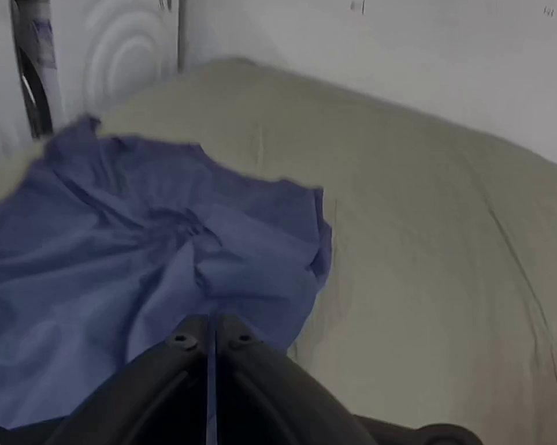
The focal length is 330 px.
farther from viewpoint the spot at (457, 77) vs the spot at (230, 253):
the spot at (457, 77)
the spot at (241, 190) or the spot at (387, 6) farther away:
the spot at (387, 6)
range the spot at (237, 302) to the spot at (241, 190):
6 inches
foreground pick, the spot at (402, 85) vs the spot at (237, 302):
the spot at (237, 302)
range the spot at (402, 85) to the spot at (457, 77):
8 inches
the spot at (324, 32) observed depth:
37 inches
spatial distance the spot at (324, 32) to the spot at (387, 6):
9 inches
